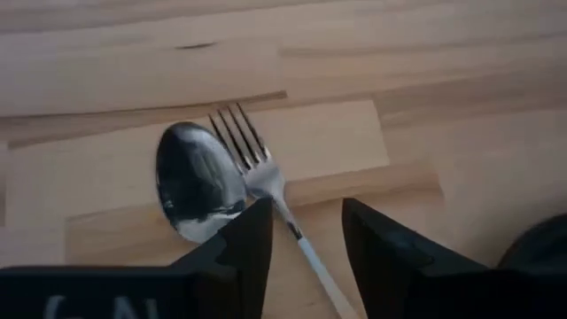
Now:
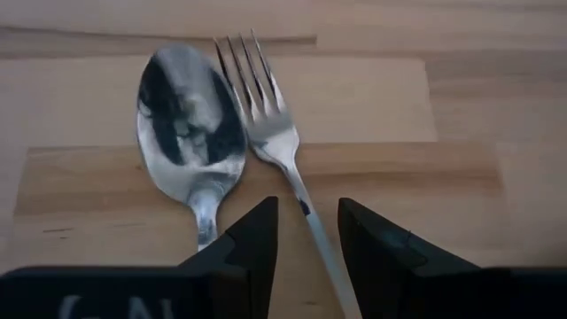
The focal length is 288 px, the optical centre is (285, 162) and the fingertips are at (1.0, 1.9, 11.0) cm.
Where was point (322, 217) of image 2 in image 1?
[311, 241]
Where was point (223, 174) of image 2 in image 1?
[230, 216]
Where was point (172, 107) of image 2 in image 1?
[184, 173]
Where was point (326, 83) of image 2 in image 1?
[299, 129]
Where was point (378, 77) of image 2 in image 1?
[339, 118]
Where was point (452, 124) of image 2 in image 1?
[400, 148]
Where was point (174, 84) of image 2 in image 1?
[185, 155]
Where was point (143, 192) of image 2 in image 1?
[165, 240]
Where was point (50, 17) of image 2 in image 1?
[66, 103]
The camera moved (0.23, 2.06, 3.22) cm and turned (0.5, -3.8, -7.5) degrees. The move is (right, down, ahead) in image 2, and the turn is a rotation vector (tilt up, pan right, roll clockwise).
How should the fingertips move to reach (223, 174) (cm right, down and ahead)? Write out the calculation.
Match in image 1: (230, 216)
Lens distortion: small
With the camera's turn undone = (230, 216) rotated by (-0.5, 3.8, 7.5) degrees = (243, 212)
Disparity in y = 212 - 174 = 38 px
Pixels from centre = 212 - 162 = 50 px
Depth = (focal length × move down - pixels from centre × move ahead) / disparity = (288 × 2.06 - 50 × 3.22) / 38 = (593.28 - 161) / 38 = 432.28 / 38 = 11.4 cm
Right of the camera = (x - centre x) × depth / focal length = (223 - 285) × 11.4 / 288 = -2.5 cm
Down from the camera = (y - centre y) × depth / focal length = (174 - 162) × 11.4 / 288 = 0.5 cm
Offset = (right, down, depth) - fingertips = (-2.5, 0.5, 11.4) - (1.0, 1.9, 11.0) = (-3.5, -1.4, 0.4) cm
Between the fingers? maybe
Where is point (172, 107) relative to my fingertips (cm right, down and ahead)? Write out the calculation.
Match in image 1: (184, 173)
Lens distortion: small
With the camera's turn undone = (184, 173) rotated by (-0.5, 3.8, 7.5) degrees = (204, 163)
Disparity in y = 163 - 107 = 56 px
Pixels from centre = 163 - 162 = 1 px
Depth = (focal length × move down - pixels from centre × move ahead) / disparity = (288 × 2.06 - 1 × 3.22) / 56 = (593.28 - 3.22) / 56 = 590.06 / 56 = 10.5 cm
Right of the camera = (x - centre x) × depth / focal length = (172 - 285) × 10.5 / 288 = -4.1 cm
Down from the camera = (y - centre y) × depth / focal length = (107 - 162) × 10.5 / 288 = -2.0 cm
Offset = (right, down, depth) - fingertips = (-4.1, -2.0, 10.5) - (1.0, 1.9, 11.0) = (-5.1, -3.9, -0.5) cm
Between the fingers? no
